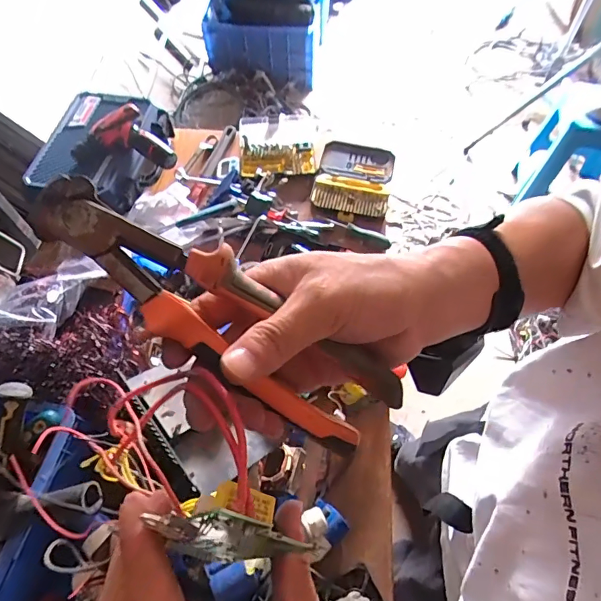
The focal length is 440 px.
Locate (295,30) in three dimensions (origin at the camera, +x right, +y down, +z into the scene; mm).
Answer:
(-29, -1449, 2355)

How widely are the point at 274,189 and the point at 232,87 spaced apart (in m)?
1.57

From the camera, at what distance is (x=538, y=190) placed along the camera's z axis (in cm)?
211.3

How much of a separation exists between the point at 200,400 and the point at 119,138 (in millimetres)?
1006

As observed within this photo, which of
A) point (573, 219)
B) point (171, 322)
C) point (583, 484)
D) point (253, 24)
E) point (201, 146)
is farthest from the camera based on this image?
point (253, 24)

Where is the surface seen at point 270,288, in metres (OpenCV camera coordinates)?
(-0.015, -0.006, 0.224)

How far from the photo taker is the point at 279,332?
194 millimetres

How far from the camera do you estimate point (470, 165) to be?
2.39 m

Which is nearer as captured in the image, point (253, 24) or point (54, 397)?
point (54, 397)

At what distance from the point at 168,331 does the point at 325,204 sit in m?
0.93

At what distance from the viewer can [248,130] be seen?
1.21 metres

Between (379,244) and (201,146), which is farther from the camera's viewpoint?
(201,146)

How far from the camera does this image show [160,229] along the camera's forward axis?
1040 mm

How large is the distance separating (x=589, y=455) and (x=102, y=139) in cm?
108.1

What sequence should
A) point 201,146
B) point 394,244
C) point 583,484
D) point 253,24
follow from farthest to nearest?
point 253,24
point 394,244
point 201,146
point 583,484

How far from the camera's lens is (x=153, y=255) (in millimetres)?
209

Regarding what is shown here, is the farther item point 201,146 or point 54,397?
point 201,146

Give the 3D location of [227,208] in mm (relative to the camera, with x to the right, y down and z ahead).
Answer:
(-175, -219, 1054)

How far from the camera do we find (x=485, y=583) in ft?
1.21

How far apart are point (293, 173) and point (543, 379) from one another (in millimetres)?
865

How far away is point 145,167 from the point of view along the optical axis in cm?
106.1

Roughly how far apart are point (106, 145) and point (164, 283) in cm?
37.8

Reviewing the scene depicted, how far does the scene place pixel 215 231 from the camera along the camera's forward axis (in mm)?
1030
